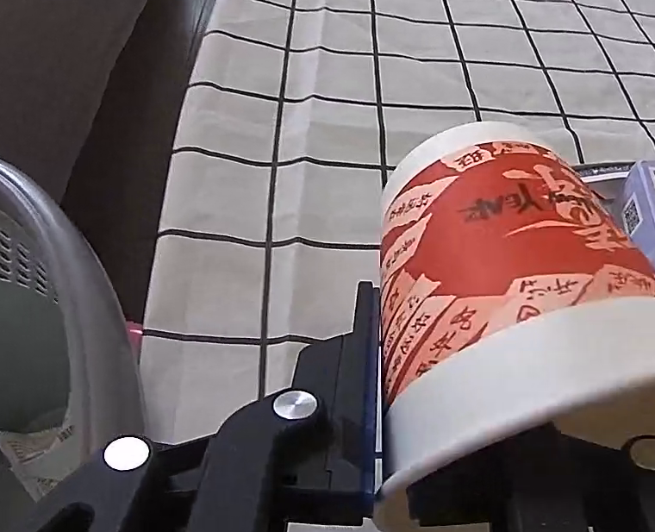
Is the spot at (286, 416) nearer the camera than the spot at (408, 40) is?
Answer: yes
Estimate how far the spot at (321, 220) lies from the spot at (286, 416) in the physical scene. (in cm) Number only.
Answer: 12.8
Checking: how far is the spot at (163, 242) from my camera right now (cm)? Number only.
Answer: 19.0
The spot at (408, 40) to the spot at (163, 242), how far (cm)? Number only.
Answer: 16.9
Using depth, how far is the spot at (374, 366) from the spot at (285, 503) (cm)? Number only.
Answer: 3.1
